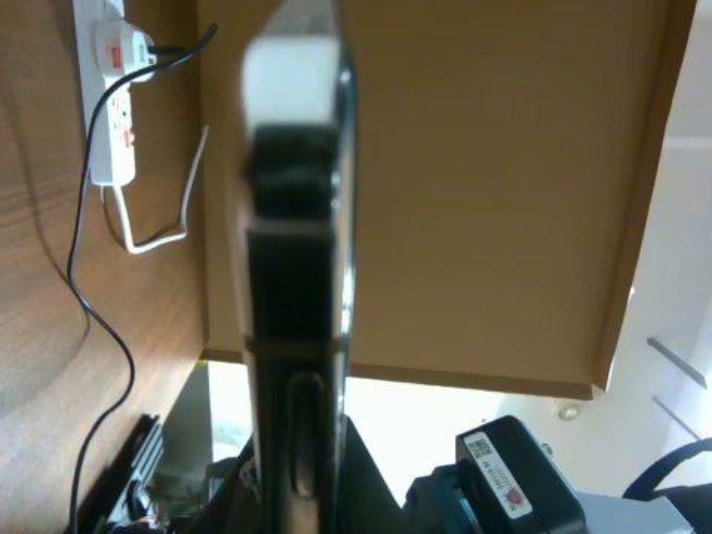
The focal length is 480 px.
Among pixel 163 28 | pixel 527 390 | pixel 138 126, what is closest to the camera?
pixel 138 126

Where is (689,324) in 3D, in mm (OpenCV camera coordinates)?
(1738, 300, 2660)

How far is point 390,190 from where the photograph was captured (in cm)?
86.2

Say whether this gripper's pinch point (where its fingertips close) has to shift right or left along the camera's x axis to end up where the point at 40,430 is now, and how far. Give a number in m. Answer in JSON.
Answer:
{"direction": "left", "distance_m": 0.264}

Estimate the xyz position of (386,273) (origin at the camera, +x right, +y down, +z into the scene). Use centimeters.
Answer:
(5.4, 1.3, 91.5)

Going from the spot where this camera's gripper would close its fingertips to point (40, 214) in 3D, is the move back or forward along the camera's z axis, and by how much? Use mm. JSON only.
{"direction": "forward", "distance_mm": 287}

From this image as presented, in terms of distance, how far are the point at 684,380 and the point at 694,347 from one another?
22.3cm

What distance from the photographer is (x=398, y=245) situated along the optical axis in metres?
0.895

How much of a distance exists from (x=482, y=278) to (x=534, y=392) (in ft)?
0.837

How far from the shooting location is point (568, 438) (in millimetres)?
2957

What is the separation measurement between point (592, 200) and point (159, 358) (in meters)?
0.752

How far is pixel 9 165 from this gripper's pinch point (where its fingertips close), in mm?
368

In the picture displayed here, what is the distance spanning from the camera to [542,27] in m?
0.777

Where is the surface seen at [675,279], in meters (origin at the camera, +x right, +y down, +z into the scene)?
(1.621, 0.065, 2.581)

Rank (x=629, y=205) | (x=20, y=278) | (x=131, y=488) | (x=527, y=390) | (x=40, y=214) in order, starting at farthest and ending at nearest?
(x=527, y=390), (x=629, y=205), (x=131, y=488), (x=40, y=214), (x=20, y=278)

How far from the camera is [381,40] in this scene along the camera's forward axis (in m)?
0.791

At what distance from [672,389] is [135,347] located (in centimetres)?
308.3

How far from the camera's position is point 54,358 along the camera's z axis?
411 millimetres

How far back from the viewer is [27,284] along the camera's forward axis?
1.205ft

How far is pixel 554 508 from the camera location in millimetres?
161

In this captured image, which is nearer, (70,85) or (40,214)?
(40,214)

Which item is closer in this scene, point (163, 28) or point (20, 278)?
point (20, 278)

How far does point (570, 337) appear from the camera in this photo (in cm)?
94.0

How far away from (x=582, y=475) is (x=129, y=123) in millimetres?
3328

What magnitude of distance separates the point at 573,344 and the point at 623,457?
8.370ft

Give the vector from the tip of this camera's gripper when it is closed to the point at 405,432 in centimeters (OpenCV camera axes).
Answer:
(25.6, 81.0, 238.7)

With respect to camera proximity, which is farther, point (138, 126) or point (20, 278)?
point (138, 126)
